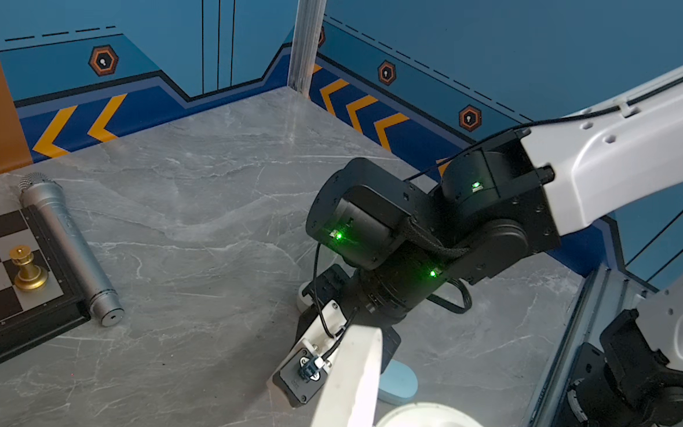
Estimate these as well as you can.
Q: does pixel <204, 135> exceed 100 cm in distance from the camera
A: No
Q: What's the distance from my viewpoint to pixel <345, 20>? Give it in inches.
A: Approx. 33.9 in
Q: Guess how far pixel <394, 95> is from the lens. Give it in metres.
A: Approx. 0.854 m
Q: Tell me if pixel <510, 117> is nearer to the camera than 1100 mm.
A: Yes
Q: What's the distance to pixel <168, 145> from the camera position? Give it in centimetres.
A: Approx. 65.9 cm
